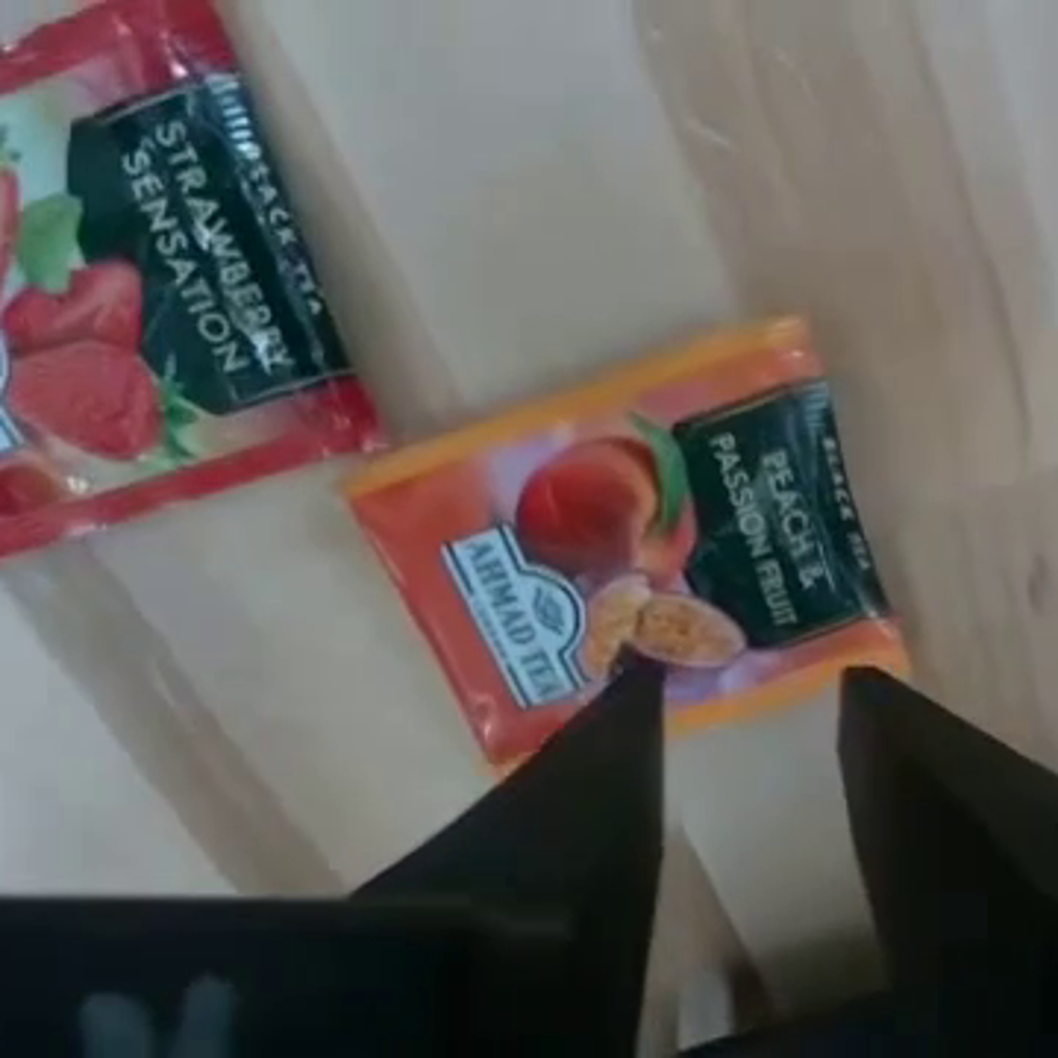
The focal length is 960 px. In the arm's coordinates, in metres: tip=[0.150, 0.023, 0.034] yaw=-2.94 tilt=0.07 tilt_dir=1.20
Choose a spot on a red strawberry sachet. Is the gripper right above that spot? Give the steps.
Red strawberry sachet: at (16, 221)
Going straight down, the gripper lands at: (740, 531)
Offset right in the image ≈ -0.103 m
Offset up in the image ≈ 0.047 m
Image right, in the arm's axes = (cos(yaw), sin(yaw)) = (cos(-2.94), sin(-2.94)) = (-0.980, -0.200)
Image up, in the arm's axes = (-sin(yaw), cos(yaw)) = (0.200, -0.980)
Move = offset right · image right + offset up · image up = -0.103 · (-0.980, -0.200) + 0.047 · (0.200, -0.980) = (0.110, -0.025) m
New position = tip + move = (0.150, 0.023) + (0.110, -0.025) = (0.260, -0.002) m
Distance to move = √(0.110² + (-0.025)²) = 0.113 m
Lined up (within 0.02 m)? 0.113 ≥ 0.02, so no
